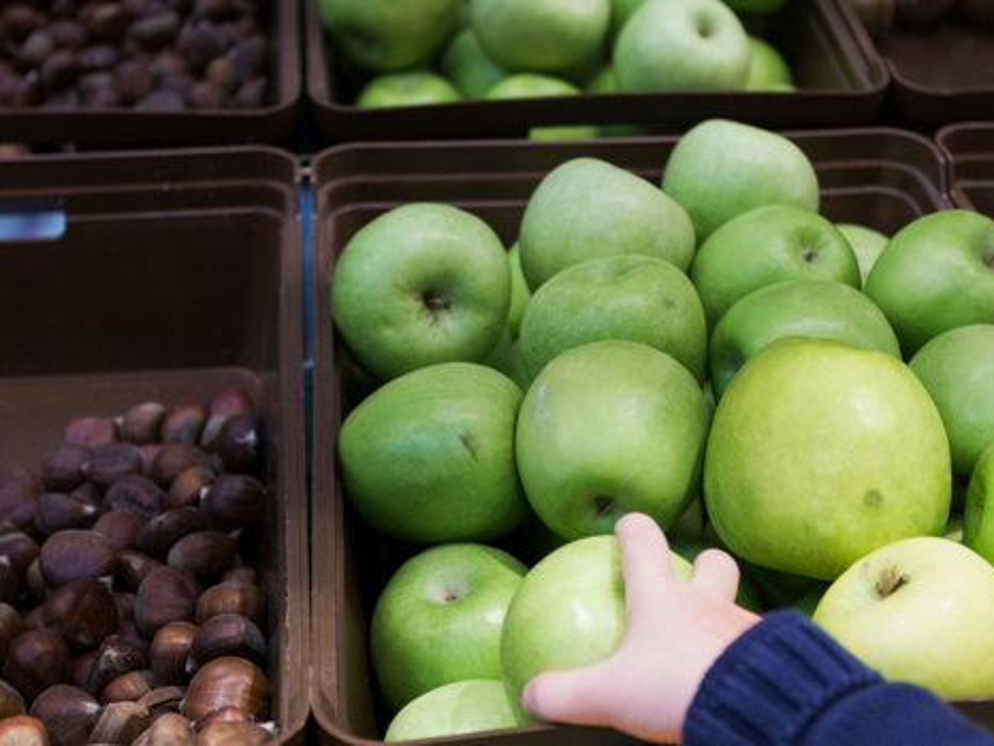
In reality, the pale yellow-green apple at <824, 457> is 0.085 m wide.
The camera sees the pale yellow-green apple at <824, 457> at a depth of 0.524 m.
